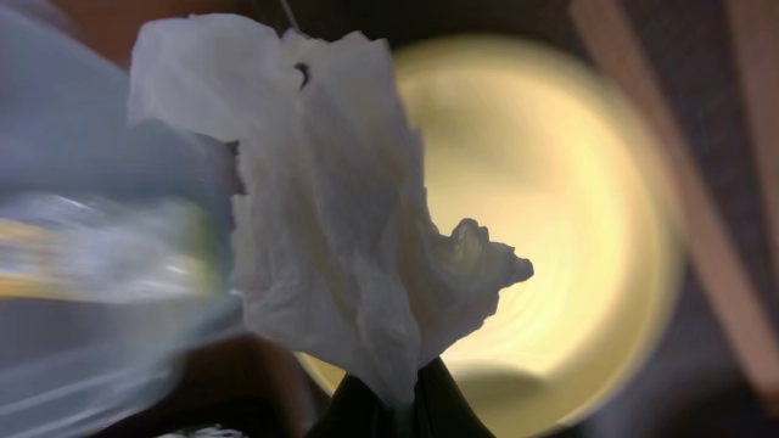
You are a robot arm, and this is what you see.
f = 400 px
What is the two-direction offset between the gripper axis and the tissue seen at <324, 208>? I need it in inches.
left by 0.6 / up by 1.4
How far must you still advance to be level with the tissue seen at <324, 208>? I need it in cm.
1.0
